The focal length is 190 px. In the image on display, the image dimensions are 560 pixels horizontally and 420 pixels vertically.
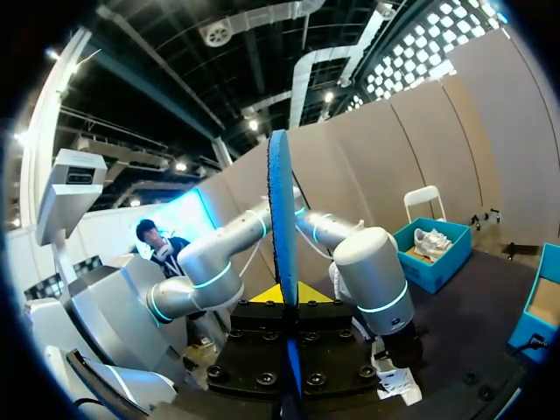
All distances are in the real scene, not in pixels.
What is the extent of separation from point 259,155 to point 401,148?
1.588 metres

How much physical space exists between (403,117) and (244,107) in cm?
453.1

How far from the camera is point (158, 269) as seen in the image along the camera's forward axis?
0.517m

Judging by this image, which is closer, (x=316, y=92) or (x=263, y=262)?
(x=263, y=262)

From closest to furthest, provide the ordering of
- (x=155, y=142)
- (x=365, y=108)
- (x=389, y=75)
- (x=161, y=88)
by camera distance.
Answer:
(x=365, y=108), (x=161, y=88), (x=389, y=75), (x=155, y=142)

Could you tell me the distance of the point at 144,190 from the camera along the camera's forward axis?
4.461 m

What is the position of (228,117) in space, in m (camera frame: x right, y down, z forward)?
(-1.994, -3.053, 4.951)

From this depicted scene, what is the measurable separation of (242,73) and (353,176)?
12.899ft

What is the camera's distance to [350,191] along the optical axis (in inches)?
76.83

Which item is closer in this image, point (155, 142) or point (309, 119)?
point (155, 142)

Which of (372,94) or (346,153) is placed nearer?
(346,153)

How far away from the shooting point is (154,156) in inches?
159.66

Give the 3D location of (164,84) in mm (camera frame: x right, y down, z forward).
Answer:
(-2832, -2884, 2526)

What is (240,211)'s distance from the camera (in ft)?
6.912

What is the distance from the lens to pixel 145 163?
4.051m

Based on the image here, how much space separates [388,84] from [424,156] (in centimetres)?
360.6

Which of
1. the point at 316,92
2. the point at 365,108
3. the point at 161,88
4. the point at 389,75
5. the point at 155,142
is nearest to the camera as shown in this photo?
the point at 365,108

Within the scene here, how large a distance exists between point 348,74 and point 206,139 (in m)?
4.924

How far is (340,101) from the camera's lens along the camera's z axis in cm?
490.1

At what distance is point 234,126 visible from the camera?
511.6 cm

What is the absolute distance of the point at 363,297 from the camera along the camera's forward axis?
0.802 feet

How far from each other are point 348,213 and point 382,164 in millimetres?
695

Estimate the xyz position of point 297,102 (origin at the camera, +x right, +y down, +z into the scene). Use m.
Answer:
(0.137, -3.386, 4.820)
